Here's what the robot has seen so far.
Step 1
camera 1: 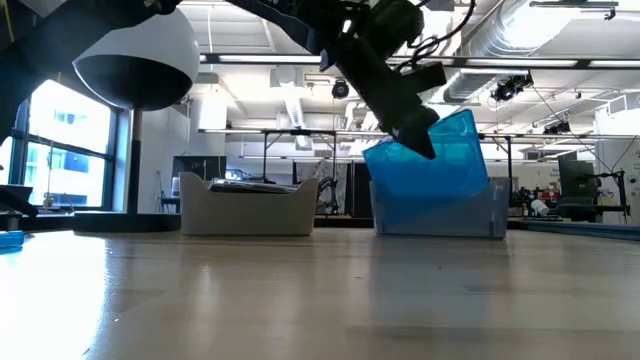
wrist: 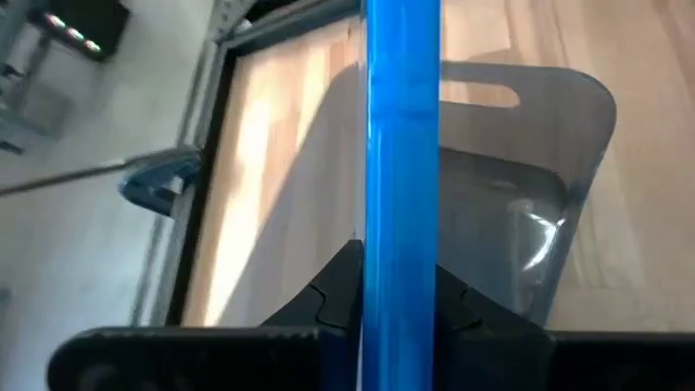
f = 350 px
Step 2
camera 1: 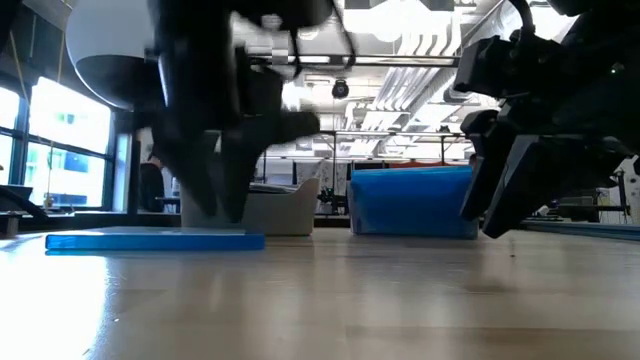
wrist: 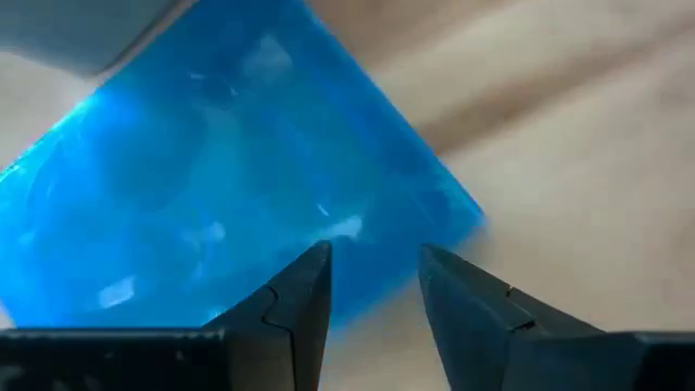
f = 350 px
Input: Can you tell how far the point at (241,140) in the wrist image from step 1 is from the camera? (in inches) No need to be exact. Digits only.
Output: 14
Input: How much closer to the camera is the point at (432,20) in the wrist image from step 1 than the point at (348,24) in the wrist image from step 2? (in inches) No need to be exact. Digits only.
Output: 3
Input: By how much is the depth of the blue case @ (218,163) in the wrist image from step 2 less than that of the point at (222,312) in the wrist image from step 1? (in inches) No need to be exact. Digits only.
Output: 5
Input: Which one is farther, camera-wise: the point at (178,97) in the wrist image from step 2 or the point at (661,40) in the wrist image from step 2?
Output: point at (178,97) in the wrist image from step 2
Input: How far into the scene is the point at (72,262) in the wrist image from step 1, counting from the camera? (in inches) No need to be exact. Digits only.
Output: 80
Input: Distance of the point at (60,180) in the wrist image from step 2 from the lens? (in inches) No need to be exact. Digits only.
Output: 7
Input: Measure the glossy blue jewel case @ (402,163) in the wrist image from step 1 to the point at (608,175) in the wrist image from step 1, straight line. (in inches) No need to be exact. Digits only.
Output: 7
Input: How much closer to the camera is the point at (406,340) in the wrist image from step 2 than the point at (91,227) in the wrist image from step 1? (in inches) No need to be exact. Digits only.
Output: 77
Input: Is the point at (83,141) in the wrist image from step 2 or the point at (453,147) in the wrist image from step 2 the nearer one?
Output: point at (453,147) in the wrist image from step 2
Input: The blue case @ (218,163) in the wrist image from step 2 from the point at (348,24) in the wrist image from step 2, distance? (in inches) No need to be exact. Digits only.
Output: 3
